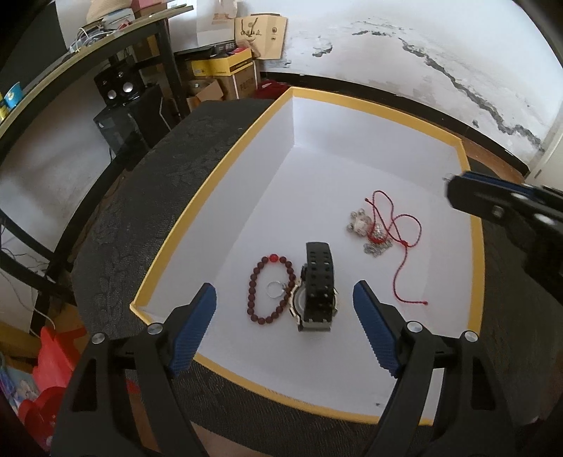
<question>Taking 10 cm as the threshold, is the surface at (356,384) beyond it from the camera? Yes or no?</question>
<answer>Yes.</answer>
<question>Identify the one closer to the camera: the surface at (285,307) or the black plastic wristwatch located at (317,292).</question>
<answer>The black plastic wristwatch located at (317,292).</answer>
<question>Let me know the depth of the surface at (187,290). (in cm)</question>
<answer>18.1 cm.</answer>
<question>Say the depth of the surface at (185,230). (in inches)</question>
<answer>6.2 in.</answer>
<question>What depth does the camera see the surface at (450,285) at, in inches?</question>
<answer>8.2 in.</answer>
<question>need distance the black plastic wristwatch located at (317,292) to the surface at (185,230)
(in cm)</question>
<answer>11.4 cm.</answer>
